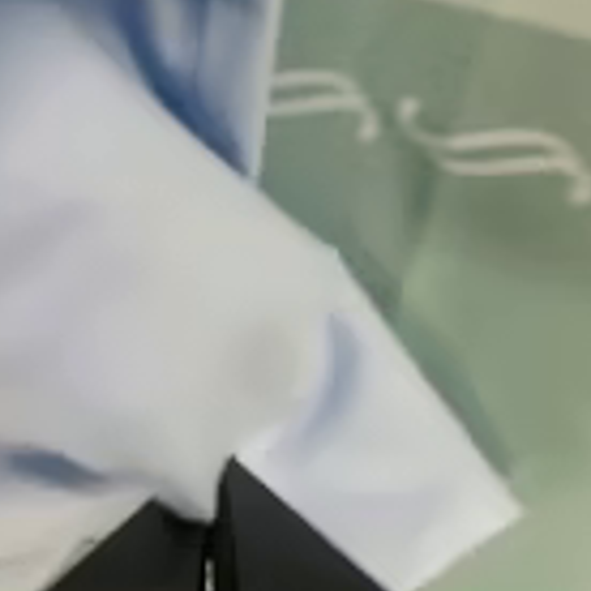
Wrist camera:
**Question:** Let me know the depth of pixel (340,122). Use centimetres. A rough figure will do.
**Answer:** Depth: 16 centimetres.

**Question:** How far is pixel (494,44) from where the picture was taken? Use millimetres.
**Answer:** It's 150 millimetres away.

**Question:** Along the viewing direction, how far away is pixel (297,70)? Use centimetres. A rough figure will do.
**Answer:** The camera is 16 centimetres from pixel (297,70).

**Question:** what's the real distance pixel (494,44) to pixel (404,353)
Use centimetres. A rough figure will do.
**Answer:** Straight line: 5 centimetres.

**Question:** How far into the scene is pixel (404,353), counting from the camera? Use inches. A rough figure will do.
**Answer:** Estimated at 7 inches.

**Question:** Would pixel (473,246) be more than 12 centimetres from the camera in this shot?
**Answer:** yes

